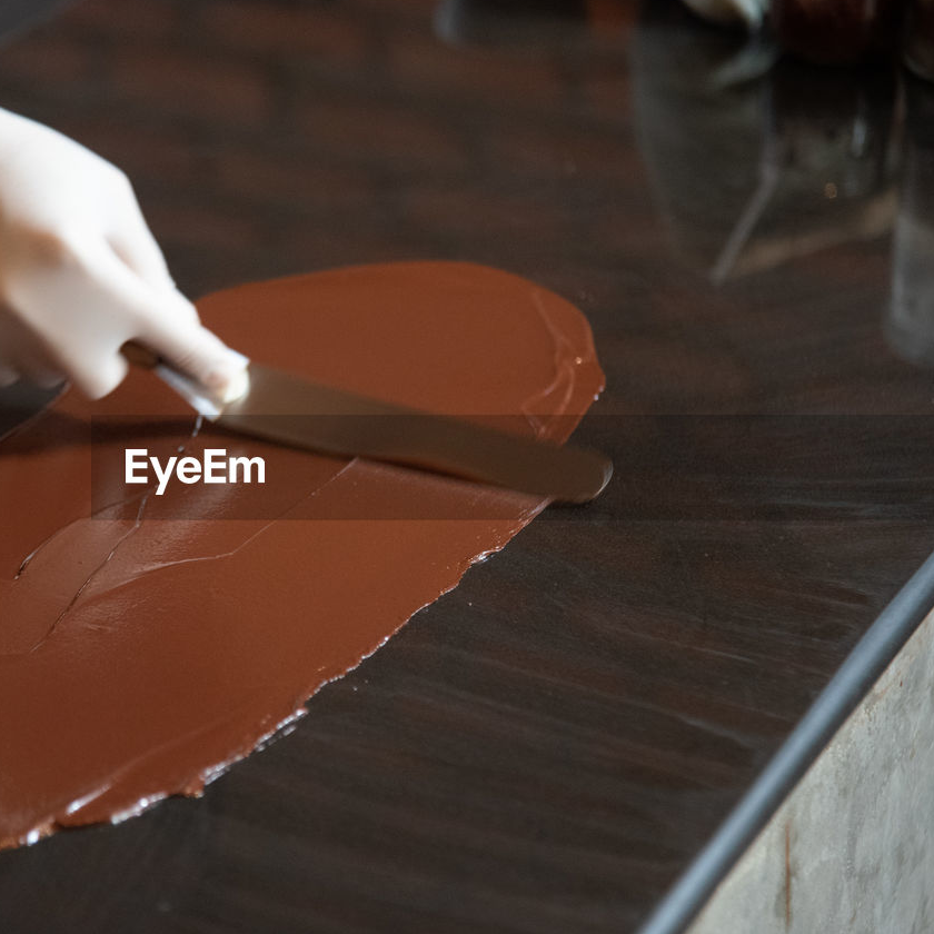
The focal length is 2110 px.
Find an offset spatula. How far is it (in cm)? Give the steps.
Pixel: (387, 433)
Endpoints: (122, 351), (609, 479)
Span in the image = √((609 − 122)² + (479 − 351)²) = 504 px
Actual span ≈ 23.2 cm
Depth = focal length × actual span ÷ span in the image = 2110 × 23.2 ÷ 504 = 97.1 cm
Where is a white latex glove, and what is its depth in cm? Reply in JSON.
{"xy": [20, 241], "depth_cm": 95.7}
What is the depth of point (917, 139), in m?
1.216
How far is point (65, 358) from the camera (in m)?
0.963
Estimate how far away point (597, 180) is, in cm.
119.2
